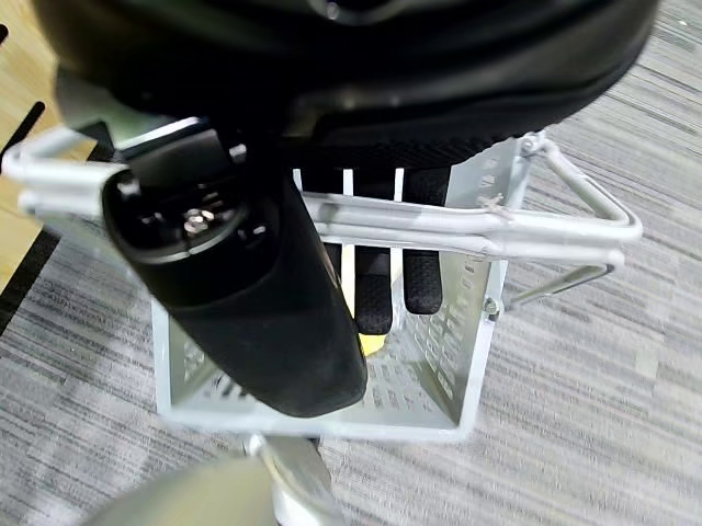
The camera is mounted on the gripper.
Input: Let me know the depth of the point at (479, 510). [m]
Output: 0.551
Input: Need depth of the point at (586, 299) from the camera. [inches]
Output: 25.9
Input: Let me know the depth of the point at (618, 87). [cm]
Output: 80.8
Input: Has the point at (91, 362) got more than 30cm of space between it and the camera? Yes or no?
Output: yes
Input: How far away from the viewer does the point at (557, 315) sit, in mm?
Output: 647
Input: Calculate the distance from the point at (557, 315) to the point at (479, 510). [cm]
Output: 37.9
